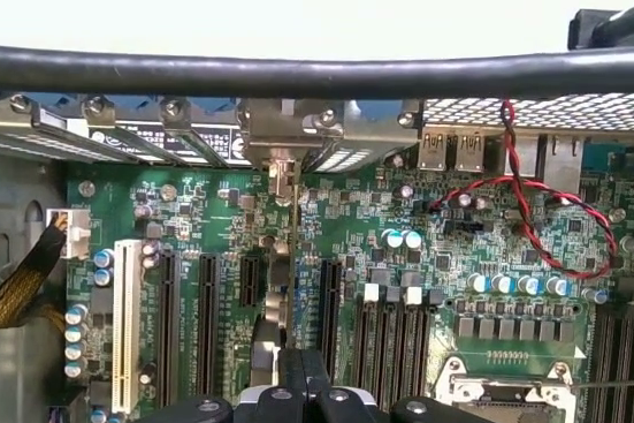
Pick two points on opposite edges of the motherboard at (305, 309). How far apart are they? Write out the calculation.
Physical span ≈ 27.7 cm
Opposite edges: (68, 307), (617, 312)
Apparent span = √((617 − 68)² + (312 − 307)²) = 549 px
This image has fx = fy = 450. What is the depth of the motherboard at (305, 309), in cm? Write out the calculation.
Distance from the camera = focal length × physical span ÷ apparent span = 450 × 27.7 ÷ 549 = 22.7 cm
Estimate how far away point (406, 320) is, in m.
0.23
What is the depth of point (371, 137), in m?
0.12
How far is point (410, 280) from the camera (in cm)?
22.5
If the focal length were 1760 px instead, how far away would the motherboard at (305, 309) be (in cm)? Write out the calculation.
Distance from the camera = focal length × physical span ÷ apparent span = 1760 × 27.7 ÷ 549 = 88.8 cm
